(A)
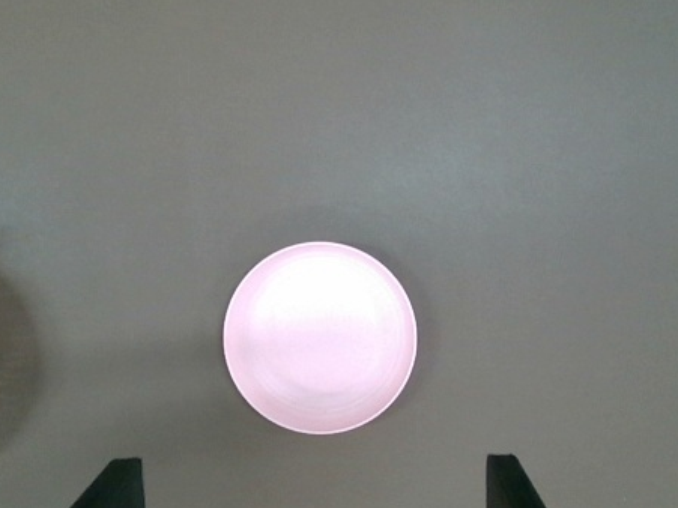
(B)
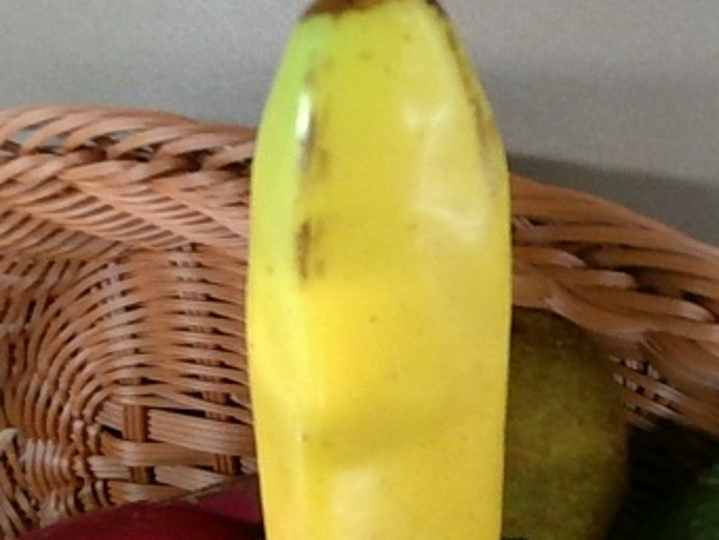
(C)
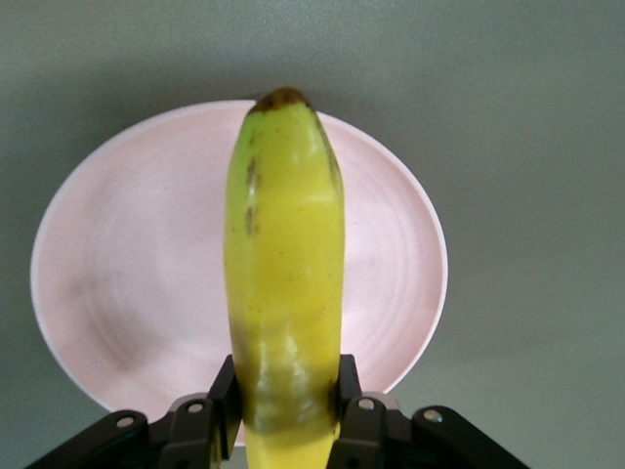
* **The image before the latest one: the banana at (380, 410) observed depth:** 0.111 m.
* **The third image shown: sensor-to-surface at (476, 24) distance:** 0.167 m.
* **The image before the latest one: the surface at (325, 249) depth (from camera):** 0.104 m.
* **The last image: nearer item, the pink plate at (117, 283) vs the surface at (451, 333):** The pink plate at (117, 283).
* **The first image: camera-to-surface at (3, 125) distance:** 0.621 m.
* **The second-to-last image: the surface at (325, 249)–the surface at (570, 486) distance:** 0.091 m.
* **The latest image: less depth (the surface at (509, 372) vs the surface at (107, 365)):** The surface at (107, 365).
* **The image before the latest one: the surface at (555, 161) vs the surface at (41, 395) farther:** The surface at (41, 395).
